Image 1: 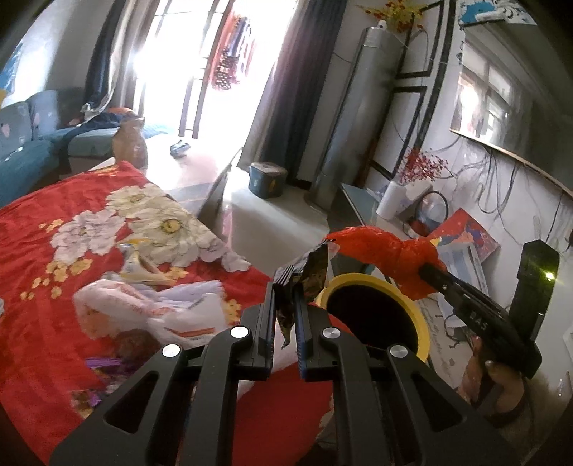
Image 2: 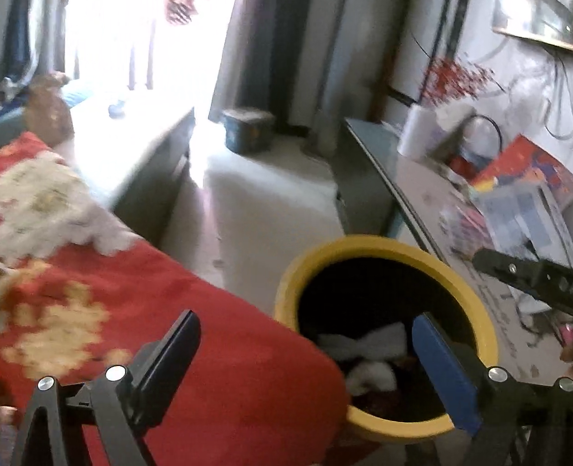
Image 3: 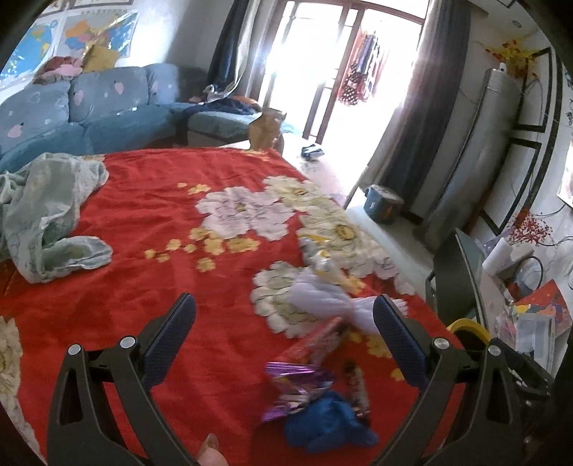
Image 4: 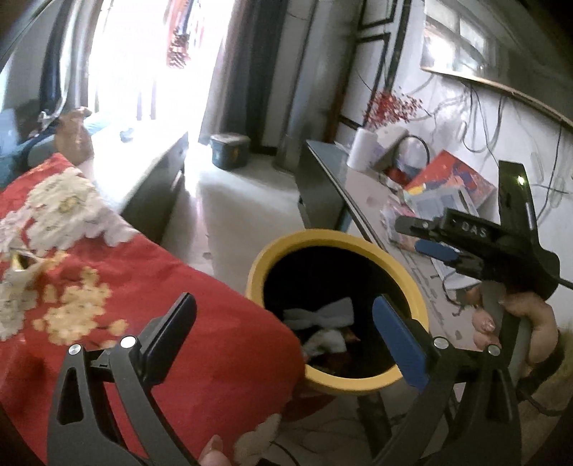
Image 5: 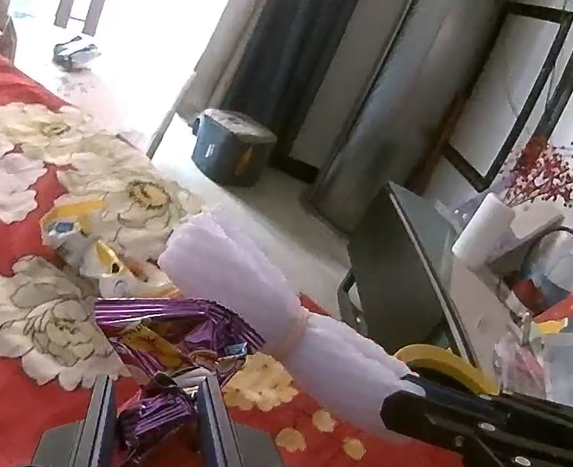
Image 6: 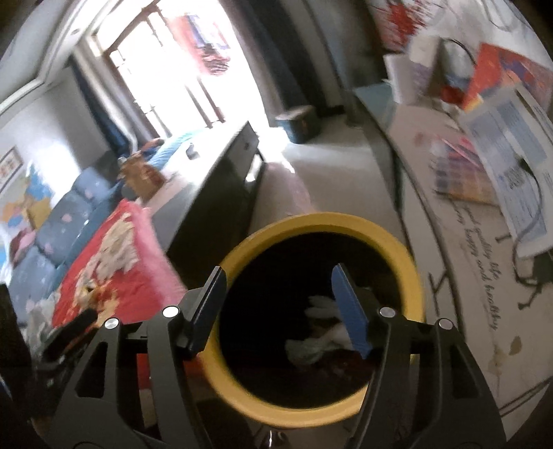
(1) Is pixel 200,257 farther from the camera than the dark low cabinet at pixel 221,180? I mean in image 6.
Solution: no
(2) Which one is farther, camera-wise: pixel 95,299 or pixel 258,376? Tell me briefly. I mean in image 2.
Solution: Probably pixel 95,299.
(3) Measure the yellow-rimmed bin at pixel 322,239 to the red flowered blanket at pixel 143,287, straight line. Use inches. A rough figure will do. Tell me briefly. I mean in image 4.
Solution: It comes to 11 inches.
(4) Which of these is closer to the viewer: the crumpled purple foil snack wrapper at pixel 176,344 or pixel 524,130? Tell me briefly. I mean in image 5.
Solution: It's the crumpled purple foil snack wrapper at pixel 176,344.
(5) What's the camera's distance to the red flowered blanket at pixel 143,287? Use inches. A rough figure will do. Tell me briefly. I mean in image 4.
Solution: 6 inches from the camera.
